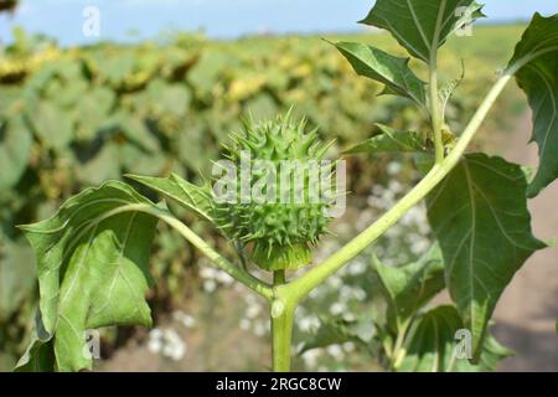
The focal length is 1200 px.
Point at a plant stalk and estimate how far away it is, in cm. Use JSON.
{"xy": [396, 210], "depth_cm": 37.7}
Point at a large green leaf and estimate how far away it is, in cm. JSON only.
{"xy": [482, 233], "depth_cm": 47.3}
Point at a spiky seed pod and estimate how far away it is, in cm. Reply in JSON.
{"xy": [278, 192], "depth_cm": 39.0}
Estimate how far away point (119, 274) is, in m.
0.425
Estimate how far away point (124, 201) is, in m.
0.413
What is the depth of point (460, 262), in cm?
47.2
